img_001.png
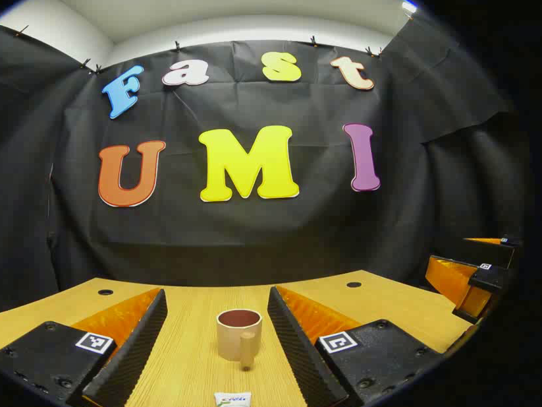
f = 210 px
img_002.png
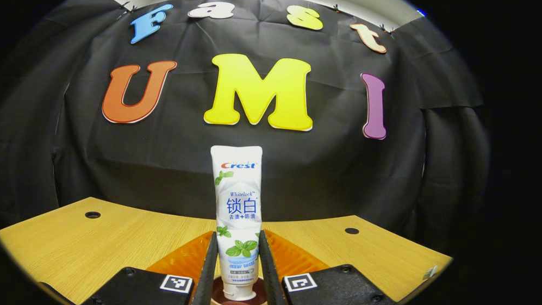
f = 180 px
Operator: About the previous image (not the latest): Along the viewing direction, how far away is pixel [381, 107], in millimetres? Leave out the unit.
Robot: 800
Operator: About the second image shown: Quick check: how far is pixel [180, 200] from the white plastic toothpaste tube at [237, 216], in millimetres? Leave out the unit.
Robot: 420
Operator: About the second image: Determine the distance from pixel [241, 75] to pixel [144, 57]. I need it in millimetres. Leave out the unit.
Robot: 400
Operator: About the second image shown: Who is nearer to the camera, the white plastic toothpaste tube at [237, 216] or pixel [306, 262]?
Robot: pixel [306, 262]
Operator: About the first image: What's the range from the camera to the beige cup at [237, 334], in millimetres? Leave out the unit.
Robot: 250
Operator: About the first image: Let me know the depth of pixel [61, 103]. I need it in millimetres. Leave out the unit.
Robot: 456
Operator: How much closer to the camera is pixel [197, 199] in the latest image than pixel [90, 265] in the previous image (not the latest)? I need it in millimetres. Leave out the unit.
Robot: 71
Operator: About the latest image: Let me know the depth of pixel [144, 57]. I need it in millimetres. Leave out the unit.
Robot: 435
